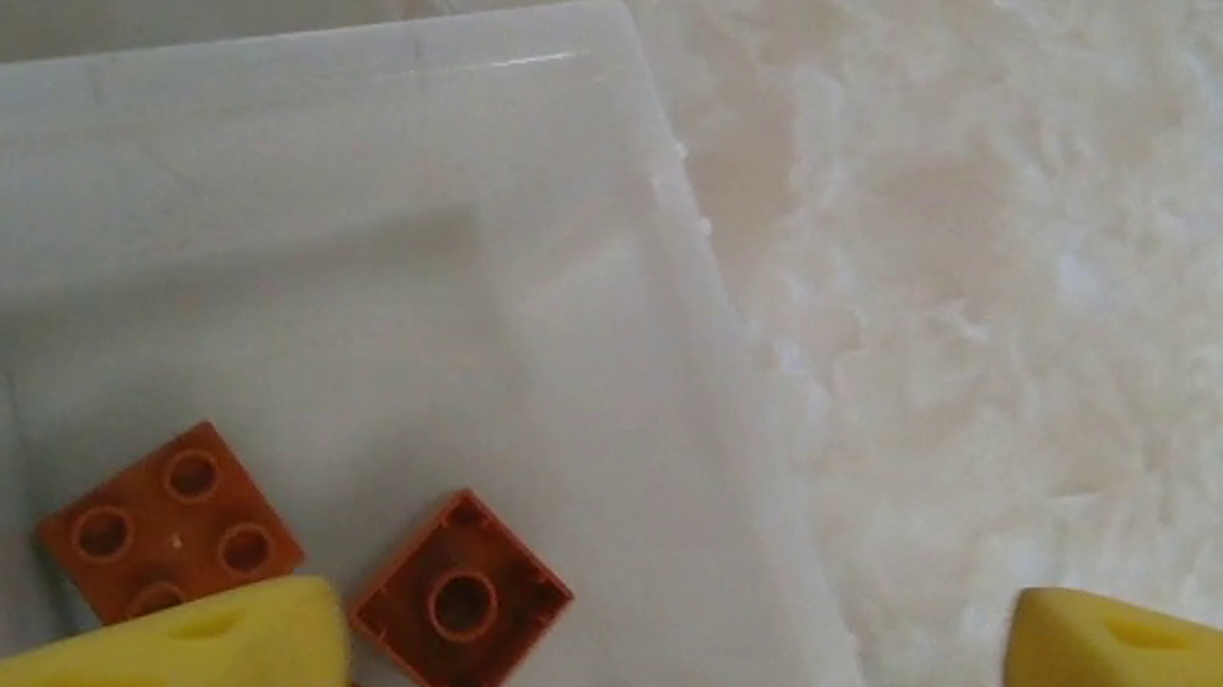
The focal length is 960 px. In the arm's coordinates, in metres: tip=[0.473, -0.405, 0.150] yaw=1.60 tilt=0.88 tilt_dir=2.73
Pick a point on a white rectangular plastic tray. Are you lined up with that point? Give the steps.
White rectangular plastic tray: pixel (404, 253)
Going straight down, the gripper lands at: (428, 612)
Offset right in the image: about -0.007 m
Offset up in the image: about 0.076 m
Image right, in the arm's axes = (cos(yaw), sin(yaw)) = (cos(1.60), sin(1.60)) = (-0.029, 1.000)
Image up, in the arm's axes = (-sin(yaw), cos(yaw)) = (-1.000, -0.029)
Move = offset right * image right + offset up * image up = -0.007 * (-0.029, 1.000) + 0.076 * (-1.000, -0.029) = (-0.076, -0.009) m
Goal = tip + move = (0.473, -0.405) + (-0.076, -0.009) = (0.397, -0.414) m
Length of the move = sqrt((-0.076)^2 + (-0.009)^2) = 0.077 m
Lined up (within 0.02 m)? 0.077 >= 0.02, so no
